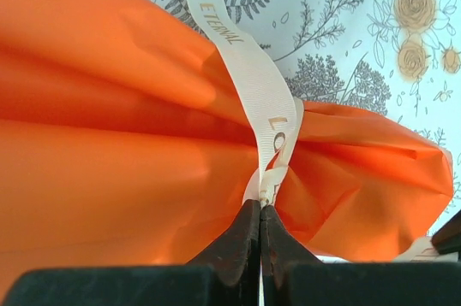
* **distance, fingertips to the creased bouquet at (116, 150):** 3.1 in
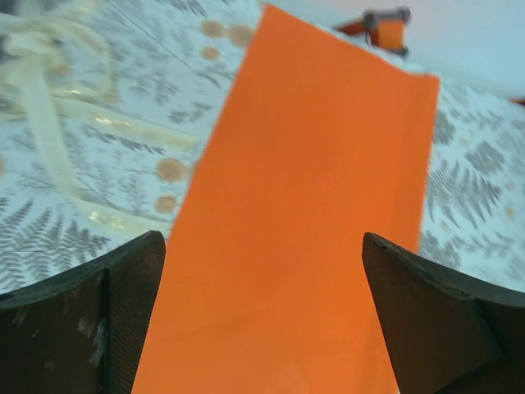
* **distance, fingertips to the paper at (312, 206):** 9.5 in
